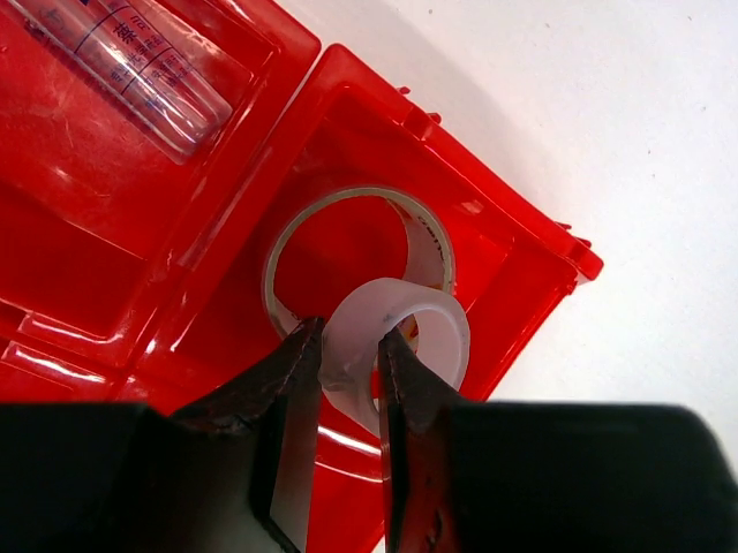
Find the depth of pixel <607, 290>. I need it in m. Reply in plain English.
Answer: It's 0.300 m away.
What's the spatial distance between pixel <529, 375> and pixel <412, 91>? I need it in m. Reply in plain English.
Answer: 0.197 m
How far is pixel <552, 24> away from pixel <151, 192>? I need it in m. Reply in plain English.
Answer: 0.214 m
Give me the range from the camera to pixel <552, 24>. I need it in m. Reply in plain English.
Answer: Estimated at 0.230 m.
How much farther from the viewer is pixel <737, 388> than pixel <529, 375>? I need it in m. Reply in plain English.
Answer: 0.076 m.
